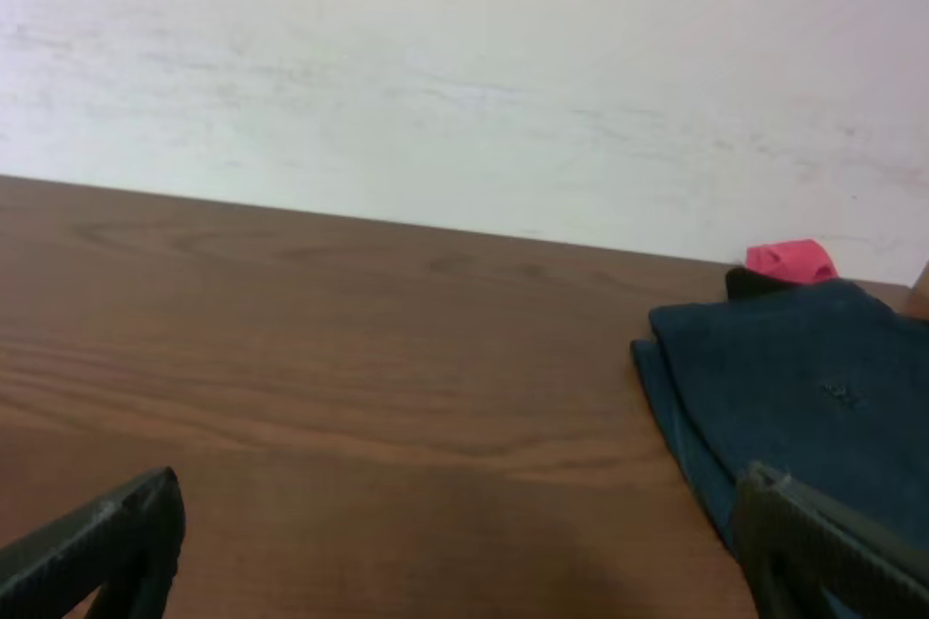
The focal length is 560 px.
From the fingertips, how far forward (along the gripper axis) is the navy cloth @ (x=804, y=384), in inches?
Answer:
10.0 inches
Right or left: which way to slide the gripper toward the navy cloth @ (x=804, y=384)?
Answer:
right
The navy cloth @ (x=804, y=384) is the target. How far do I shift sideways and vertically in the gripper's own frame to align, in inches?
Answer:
9.4 inches to the right, then 5.3 inches down
